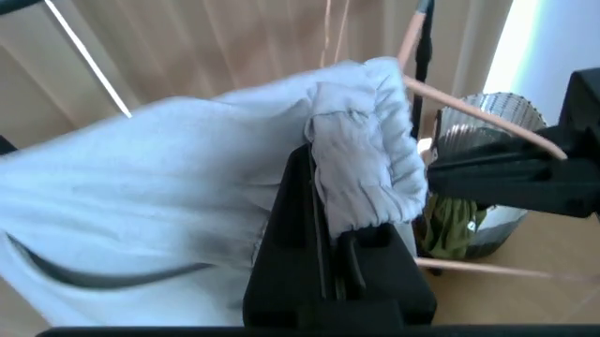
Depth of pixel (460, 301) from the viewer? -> It's 1009 millimeters away.
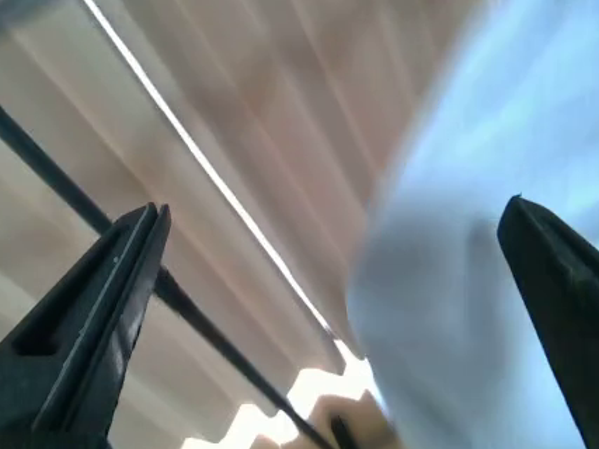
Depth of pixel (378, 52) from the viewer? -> It's 689 millimeters away.
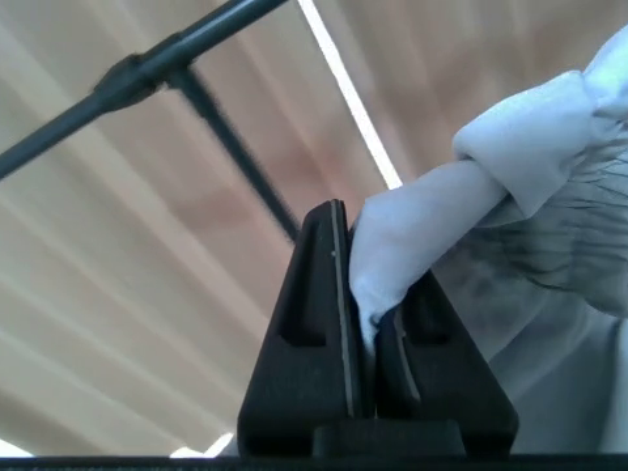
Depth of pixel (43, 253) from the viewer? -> It's 772 millimeters away.
